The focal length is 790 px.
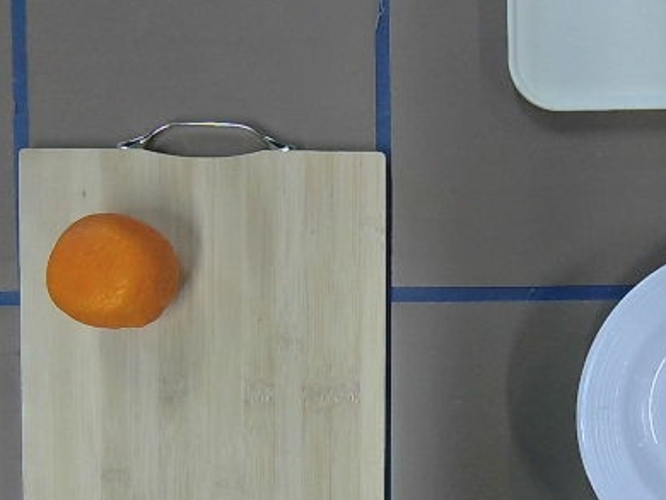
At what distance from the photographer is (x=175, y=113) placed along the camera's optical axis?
552 millimetres

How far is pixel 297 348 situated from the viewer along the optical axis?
53.0 centimetres

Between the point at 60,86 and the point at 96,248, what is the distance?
0.144 m

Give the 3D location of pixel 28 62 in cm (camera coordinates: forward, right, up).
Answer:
(56.2, -20.2, 12.5)

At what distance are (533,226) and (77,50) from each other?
1.075 feet

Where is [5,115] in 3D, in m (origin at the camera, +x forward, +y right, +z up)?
(0.562, -0.218, 0.089)

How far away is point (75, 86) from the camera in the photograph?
55.9 centimetres

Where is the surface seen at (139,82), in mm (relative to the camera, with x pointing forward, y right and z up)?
(555, -129, 111)

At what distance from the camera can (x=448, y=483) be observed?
530mm

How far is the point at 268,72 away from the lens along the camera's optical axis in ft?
1.797

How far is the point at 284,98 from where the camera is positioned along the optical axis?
54.6 cm

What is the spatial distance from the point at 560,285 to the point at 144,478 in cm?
31.1

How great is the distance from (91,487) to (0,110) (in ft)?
0.856

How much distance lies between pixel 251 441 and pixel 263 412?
0.021m

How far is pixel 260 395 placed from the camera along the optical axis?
1.745 feet

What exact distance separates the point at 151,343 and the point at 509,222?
0.254 m

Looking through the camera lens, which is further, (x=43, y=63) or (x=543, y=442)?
(x=43, y=63)

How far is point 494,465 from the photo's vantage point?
1.734 ft

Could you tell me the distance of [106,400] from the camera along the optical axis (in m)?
0.542
